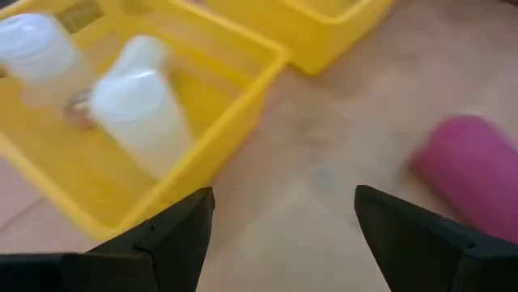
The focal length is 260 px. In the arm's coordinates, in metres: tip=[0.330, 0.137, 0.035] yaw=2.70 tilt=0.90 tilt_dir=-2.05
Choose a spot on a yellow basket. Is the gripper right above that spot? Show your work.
Yellow basket: pixel (70, 159)
Where the gripper would land: (276, 220)
Error right in the picture ≈ -0.123 m
Error up in the picture ≈ 0.035 m
Picture right, in the arm's axes = (cos(yaw), sin(yaw)) = (cos(2.70), sin(2.70)) = (-0.904, 0.427)
Picture up, in the arm's axes = (-sin(yaw), cos(yaw)) = (-0.427, -0.904)
Move = error right * picture right + error up * picture up = -0.123 * (-0.904, 0.427) + 0.035 * (-0.427, -0.904) = (0.096, -0.084) m
New position = tip + move = (0.330, 0.137) + (0.096, -0.084) = (0.426, 0.053) m
Length of the move = sqrt(0.096^2 + (-0.084)^2) = 0.128 m
Lined up (within 0.02 m)? 0.128 >= 0.02, so no
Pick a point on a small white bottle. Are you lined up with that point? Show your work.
Small white bottle: pixel (135, 109)
Where the gripper would land: (276, 220)
Error right in the picture ≈ -0.068 m
Error up in the picture ≈ 0.035 m
Picture right, in the arm's axes = (cos(yaw), sin(yaw)) = (cos(2.70), sin(2.70)) = (-0.904, 0.427)
Picture up, in the arm's axes = (-sin(yaw), cos(yaw)) = (-0.427, -0.904)
Move = error right * picture right + error up * picture up = -0.068 * (-0.904, 0.427) + 0.035 * (-0.427, -0.904) = (0.047, -0.061) m
New position = tip + move = (0.330, 0.137) + (0.047, -0.061) = (0.377, 0.076) m
Length of the move = sqrt(0.047^2 + (-0.061)^2) = 0.077 m
Lined up (within 0.02 m)? 0.077 >= 0.02, so no
